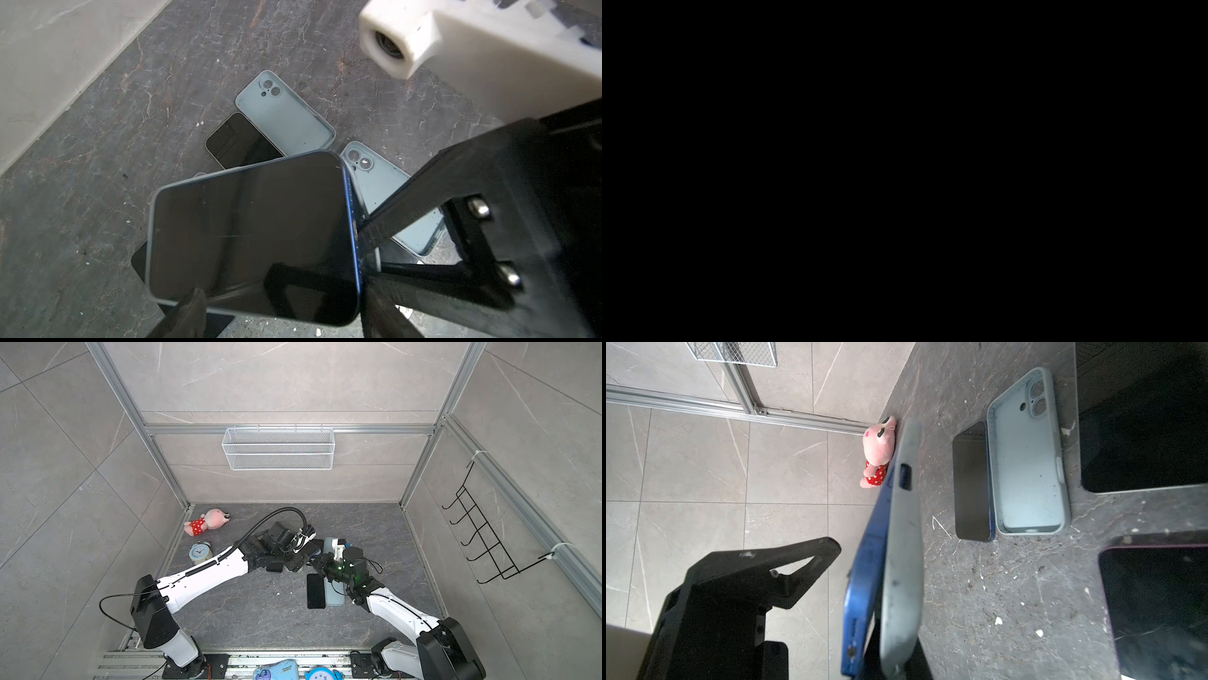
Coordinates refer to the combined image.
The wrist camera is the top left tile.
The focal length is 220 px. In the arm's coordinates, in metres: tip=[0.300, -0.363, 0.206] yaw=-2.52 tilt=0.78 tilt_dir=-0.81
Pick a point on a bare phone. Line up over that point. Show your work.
Bare phone: at (240, 144)
Spot straight below the gripper: (284, 298)
Error right in the image: about -0.081 m
Error up in the image: about 0.155 m
Image right, in the arm's axes = (cos(yaw), sin(yaw)) = (cos(-2.52), sin(-2.52)) = (-0.813, -0.582)
Image up, in the arm's axes = (-sin(yaw), cos(yaw)) = (0.582, -0.813)
Move = error right * image right + error up * image up = -0.081 * (-0.813, -0.582) + 0.155 * (0.582, -0.813) = (0.156, -0.079) m
Target = tip + move = (0.300, -0.363) + (0.156, -0.079) = (0.456, -0.442) m
Length of the move = sqrt(0.156^2 + (-0.079)^2) = 0.175 m
Lined up before moving (within 0.02 m)? 0.175 >= 0.02, so no
